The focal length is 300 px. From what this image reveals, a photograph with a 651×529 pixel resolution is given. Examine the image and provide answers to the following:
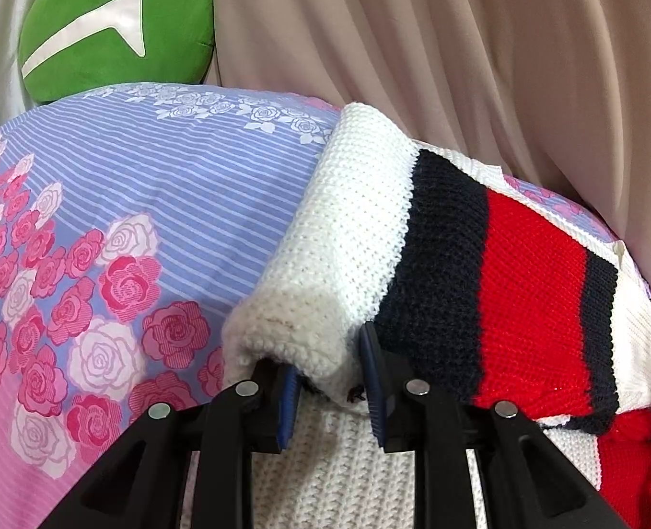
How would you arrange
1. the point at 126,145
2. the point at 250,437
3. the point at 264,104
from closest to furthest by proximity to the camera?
the point at 250,437, the point at 126,145, the point at 264,104

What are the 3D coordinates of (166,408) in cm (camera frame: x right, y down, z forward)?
(-4.3, 3.9, 6.5)

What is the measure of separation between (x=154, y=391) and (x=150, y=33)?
393mm

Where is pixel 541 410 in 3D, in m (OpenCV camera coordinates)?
(0.101, 0.070, 0.099)

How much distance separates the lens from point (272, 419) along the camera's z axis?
0.069 m

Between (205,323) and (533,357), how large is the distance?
0.150 metres

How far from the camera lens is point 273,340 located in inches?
3.50

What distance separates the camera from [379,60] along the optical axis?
0.274 m

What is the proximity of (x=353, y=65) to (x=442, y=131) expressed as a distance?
134 millimetres

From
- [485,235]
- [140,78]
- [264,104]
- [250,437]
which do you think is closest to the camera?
[250,437]

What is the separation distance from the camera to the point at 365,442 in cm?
9.5

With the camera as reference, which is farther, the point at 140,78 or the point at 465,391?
the point at 140,78

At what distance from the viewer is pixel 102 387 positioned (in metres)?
0.089

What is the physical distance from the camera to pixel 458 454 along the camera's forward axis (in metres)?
0.051

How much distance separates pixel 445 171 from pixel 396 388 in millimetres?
127

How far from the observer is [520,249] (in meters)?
0.137

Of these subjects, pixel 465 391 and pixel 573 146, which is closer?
pixel 465 391

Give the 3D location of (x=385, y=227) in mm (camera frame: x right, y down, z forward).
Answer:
(26, -16, 125)

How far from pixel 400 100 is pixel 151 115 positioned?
0.270 metres

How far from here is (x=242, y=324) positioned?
0.302 feet

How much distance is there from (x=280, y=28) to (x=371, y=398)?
1.211ft

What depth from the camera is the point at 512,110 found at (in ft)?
0.836
